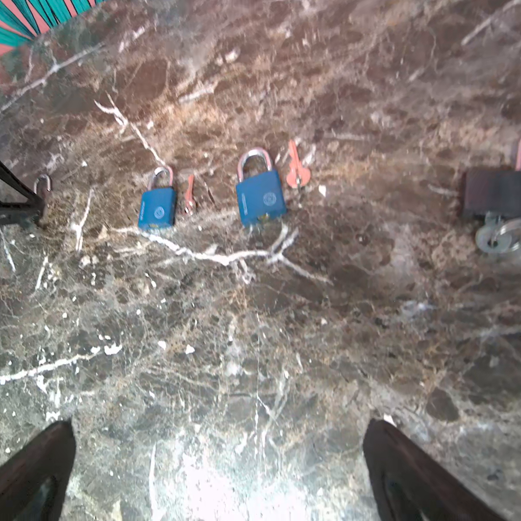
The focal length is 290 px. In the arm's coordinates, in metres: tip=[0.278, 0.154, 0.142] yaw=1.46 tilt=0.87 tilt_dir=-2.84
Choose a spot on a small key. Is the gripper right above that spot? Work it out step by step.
Small key: pixel (190, 205)
Going straight down, the gripper lands at: (294, 399)
Offset right in the picture ≈ -0.082 m
Offset up in the picture ≈ 0.161 m
Picture right, in the arm's axes = (cos(yaw), sin(yaw)) = (cos(1.46), sin(1.46)) = (0.111, 0.994)
Picture up, in the arm's axes = (-sin(yaw), cos(yaw)) = (-0.994, 0.111)
Move = offset right × picture right + offset up × picture up = -0.082 × (0.111, 0.994) + 0.161 × (-0.994, 0.111) = (-0.169, -0.064) m
Goal = tip + move = (0.278, 0.154) + (-0.169, -0.064) = (0.109, 0.090) m
Distance to move = √((-0.169)² + (-0.064)²) = 0.181 m
Lined up (within 0.02 m)? 0.181 ≥ 0.02, so no
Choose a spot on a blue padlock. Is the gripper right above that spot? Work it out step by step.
Blue padlock: pixel (260, 196)
Going straight down, the gripper lands at: (294, 399)
Offset right in the picture ≈ -0.010 m
Offset up in the picture ≈ 0.145 m
Picture right, in the arm's axes = (cos(yaw), sin(yaw)) = (cos(1.46), sin(1.46)) = (0.111, 0.994)
Picture up, in the arm's axes = (-sin(yaw), cos(yaw)) = (-0.994, 0.111)
Move = offset right × picture right + offset up × picture up = -0.010 × (0.111, 0.994) + 0.145 × (-0.994, 0.111) = (-0.145, 0.006) m
Goal = tip + move = (0.278, 0.154) + (-0.145, 0.006) = (0.133, 0.160) m
Distance to move = √((-0.145)² + 0.006²) = 0.145 m
Lined up (within 0.02 m)? 0.145 ≥ 0.02, so no
